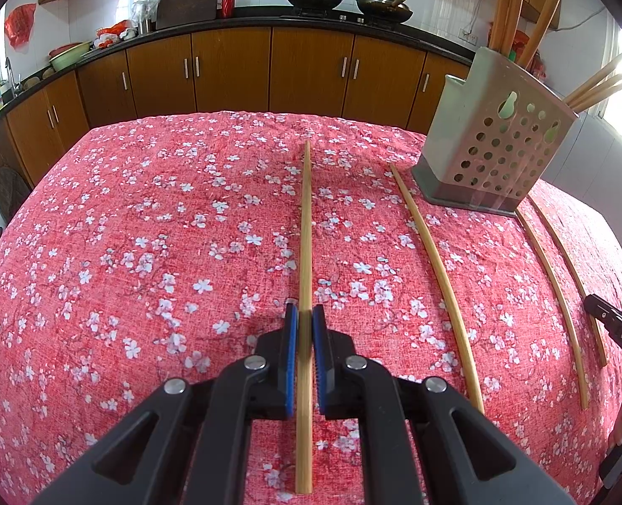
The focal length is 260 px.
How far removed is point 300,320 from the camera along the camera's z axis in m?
0.126

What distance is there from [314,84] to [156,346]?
4.266 feet

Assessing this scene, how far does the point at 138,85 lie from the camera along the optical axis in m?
0.906

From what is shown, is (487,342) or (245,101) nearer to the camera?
(487,342)

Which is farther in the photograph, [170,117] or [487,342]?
[170,117]

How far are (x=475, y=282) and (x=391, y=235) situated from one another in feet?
0.241

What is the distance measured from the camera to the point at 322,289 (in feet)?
0.474

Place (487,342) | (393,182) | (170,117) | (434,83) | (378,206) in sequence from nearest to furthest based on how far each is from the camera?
(487,342) < (378,206) < (393,182) < (170,117) < (434,83)

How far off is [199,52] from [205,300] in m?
1.294

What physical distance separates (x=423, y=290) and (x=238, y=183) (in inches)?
6.18

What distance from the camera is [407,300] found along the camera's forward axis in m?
0.146

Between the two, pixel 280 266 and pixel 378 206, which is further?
pixel 378 206

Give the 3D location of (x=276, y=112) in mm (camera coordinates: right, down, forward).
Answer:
(-171, -717, 1181)

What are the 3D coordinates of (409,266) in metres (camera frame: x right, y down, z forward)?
(0.065, 0.010, 0.162)

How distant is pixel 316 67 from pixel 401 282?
123.4cm

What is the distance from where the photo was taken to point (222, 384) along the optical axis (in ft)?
0.205

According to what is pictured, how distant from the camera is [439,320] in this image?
0.455 feet

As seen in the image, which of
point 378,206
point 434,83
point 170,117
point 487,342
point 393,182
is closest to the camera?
point 487,342

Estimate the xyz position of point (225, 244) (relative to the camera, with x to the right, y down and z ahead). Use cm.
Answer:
(-5.3, -0.5, 15.6)

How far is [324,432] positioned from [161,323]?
0.099 metres

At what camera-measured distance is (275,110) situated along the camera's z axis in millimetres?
1171

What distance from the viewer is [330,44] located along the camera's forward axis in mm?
905

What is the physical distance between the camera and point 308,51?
3.062ft
